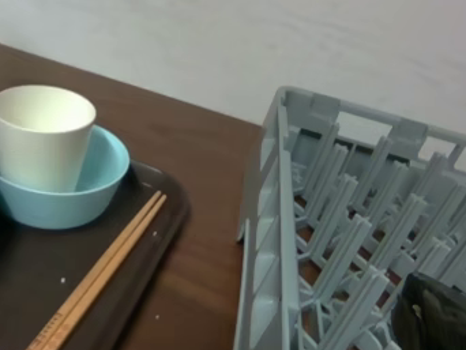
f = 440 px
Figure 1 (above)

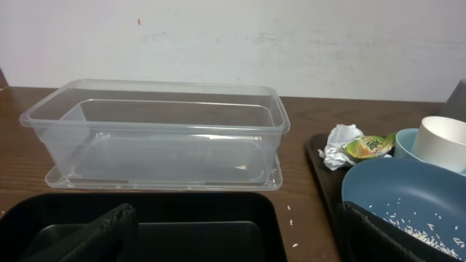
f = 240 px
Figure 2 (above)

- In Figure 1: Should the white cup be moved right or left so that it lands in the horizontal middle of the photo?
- right
